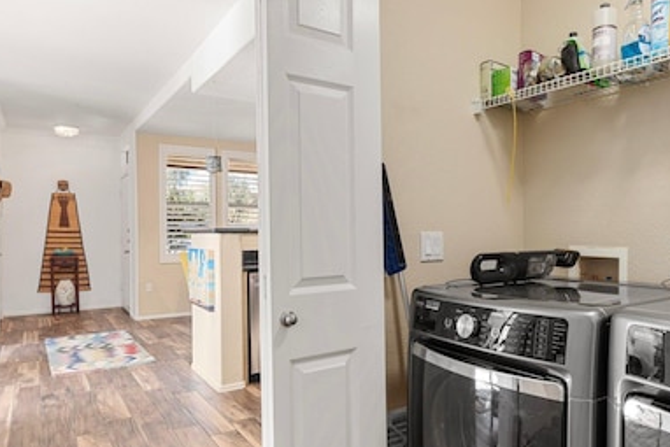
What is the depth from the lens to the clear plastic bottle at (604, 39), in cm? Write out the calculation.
Edges: (604, 2), (604, 66)
Physical size across the line of sight ≈ 21.8 cm
Size in pixels = 66 − 2 = 64 px
Focal length ≈ 510 px
Distance from the camera = focal length × physical size / size in pixels = 510 × 21.8 / 64 = 173.7 cm
